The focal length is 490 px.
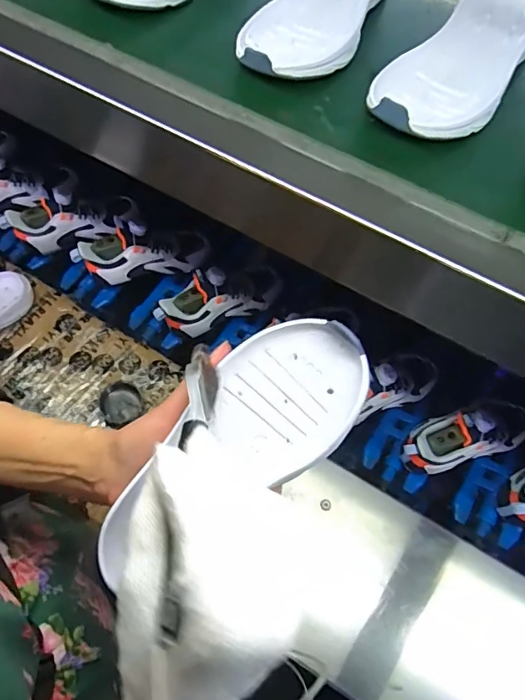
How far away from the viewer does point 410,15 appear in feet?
1.678

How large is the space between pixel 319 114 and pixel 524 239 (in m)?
0.188

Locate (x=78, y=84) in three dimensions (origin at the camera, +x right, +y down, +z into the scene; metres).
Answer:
(-0.155, -0.219, 0.416)

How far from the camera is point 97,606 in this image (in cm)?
40.8

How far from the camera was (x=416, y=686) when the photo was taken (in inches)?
44.95

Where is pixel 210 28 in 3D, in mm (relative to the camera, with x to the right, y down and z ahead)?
(-51, -303, 485)

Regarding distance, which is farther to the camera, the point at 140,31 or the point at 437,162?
the point at 140,31

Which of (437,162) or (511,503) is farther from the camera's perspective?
(511,503)

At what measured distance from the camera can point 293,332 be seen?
30.0 centimetres

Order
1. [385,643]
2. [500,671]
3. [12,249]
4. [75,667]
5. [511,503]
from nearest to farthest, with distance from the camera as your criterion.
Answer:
[75,667] → [511,503] → [12,249] → [385,643] → [500,671]

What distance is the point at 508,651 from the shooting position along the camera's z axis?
127.0 centimetres

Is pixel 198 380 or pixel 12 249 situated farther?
pixel 12 249

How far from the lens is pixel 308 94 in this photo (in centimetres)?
42.8

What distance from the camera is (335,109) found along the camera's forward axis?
42.1 cm

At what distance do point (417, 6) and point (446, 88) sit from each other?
16.0cm

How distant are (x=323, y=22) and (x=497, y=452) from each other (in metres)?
0.568

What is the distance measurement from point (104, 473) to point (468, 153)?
371 millimetres

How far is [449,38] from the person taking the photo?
0.432 metres

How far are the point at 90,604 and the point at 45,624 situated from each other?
0.196 feet

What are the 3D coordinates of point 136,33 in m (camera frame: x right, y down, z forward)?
(-0.117, -0.289, 0.466)

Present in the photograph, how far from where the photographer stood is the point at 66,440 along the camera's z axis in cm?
33.3

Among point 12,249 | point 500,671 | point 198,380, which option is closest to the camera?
point 198,380
